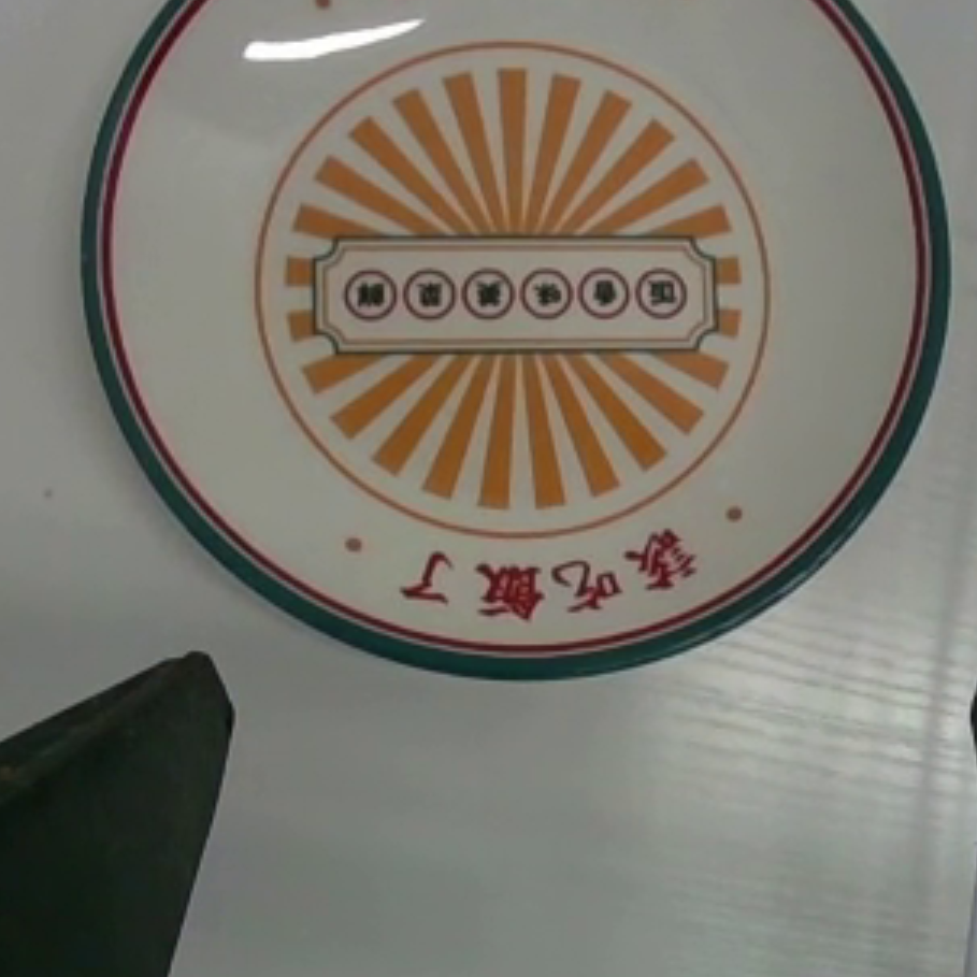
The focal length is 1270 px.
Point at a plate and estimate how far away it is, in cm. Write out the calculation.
Location: (514, 256)
Edge pixels: (85, 259), (946, 259)
Size in pixels = 946 − 85 = 861 px
Actual size ≈ 19.9 cm
Depth = focal length × actual size / size in pixels = 1270 × 19.9 / 861 = 29.4 cm
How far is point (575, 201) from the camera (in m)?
0.31
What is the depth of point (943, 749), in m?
0.31
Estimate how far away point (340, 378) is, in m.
0.30
